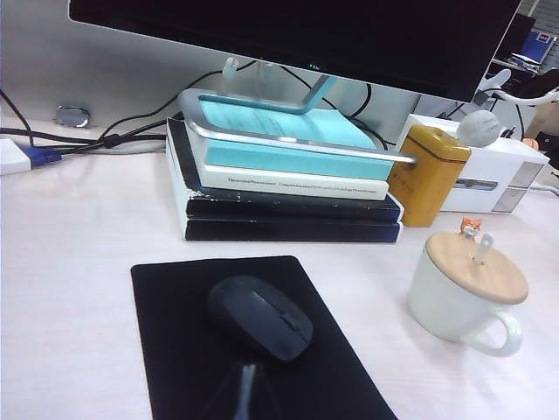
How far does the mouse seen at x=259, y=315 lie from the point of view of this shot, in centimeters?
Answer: 32.8 centimeters.
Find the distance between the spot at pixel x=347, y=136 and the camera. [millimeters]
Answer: 569 millimeters.
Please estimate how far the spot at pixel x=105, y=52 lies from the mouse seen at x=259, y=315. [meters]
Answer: 0.451 meters.
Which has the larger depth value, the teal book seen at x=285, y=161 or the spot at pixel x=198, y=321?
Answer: The teal book seen at x=285, y=161.
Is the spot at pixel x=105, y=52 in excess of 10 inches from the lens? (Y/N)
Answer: Y.
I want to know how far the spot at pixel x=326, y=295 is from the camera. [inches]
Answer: 16.7 inches.
